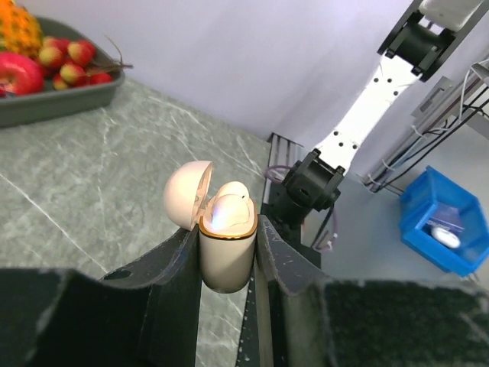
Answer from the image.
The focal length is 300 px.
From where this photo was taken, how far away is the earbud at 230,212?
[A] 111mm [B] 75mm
A

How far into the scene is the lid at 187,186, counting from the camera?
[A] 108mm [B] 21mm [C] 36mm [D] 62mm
A

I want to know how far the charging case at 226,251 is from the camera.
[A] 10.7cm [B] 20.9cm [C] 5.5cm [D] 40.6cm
A

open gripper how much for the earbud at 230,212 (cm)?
1.4cm

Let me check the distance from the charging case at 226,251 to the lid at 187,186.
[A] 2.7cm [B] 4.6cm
A

